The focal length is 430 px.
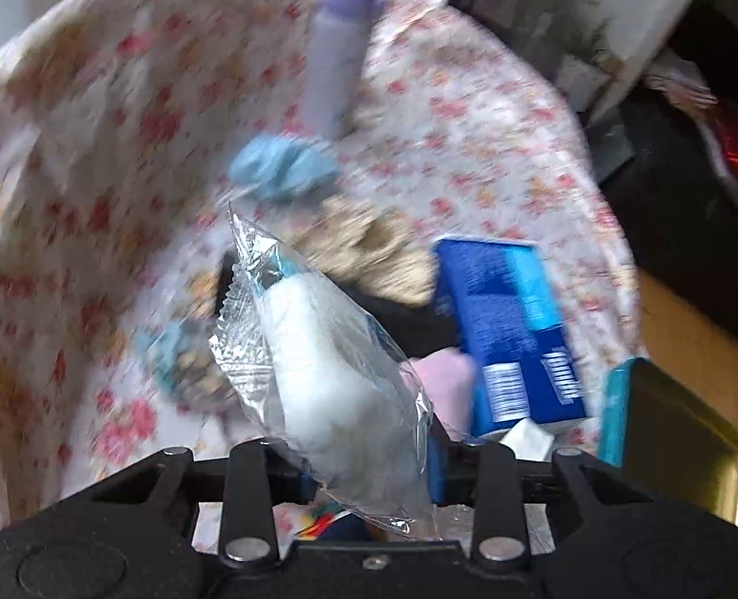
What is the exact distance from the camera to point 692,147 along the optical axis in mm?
877

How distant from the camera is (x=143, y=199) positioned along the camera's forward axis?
1.007ft

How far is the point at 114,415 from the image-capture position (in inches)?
9.63

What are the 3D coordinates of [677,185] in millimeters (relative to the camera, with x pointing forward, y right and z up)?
(815, 735, 284)

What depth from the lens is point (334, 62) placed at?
1.191 feet

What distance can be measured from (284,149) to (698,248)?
110.4cm

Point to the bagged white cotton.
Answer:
(327, 384)

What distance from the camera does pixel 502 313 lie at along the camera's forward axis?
11.35 inches

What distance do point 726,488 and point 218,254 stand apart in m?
0.599

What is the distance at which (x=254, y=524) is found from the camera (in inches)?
2.53

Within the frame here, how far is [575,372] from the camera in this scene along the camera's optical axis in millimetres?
278

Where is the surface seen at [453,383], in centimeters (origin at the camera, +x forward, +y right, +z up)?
(23.2, 4.6, -4.6)

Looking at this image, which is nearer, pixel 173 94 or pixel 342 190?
pixel 173 94

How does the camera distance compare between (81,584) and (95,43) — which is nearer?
(81,584)

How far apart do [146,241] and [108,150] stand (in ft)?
0.298

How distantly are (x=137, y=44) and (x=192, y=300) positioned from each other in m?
0.200

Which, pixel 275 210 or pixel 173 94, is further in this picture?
pixel 275 210

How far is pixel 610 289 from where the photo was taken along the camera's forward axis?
1.438 ft
